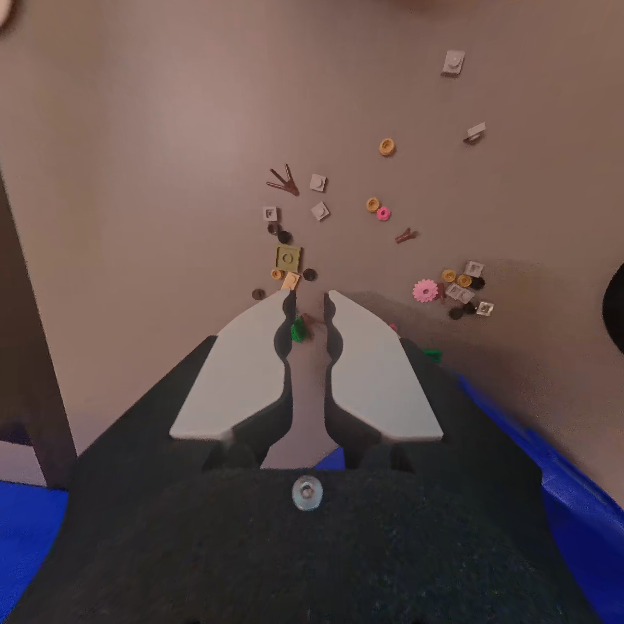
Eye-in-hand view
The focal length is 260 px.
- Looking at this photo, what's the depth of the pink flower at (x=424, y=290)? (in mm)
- 166 millimeters.
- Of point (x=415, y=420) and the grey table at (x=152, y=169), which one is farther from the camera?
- The grey table at (x=152, y=169).
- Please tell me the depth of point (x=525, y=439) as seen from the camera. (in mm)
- 144 millimeters.
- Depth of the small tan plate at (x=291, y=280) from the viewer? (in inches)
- 6.8 inches.
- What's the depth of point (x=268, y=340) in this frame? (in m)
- 0.092 meters.
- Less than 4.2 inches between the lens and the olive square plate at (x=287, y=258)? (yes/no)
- No.
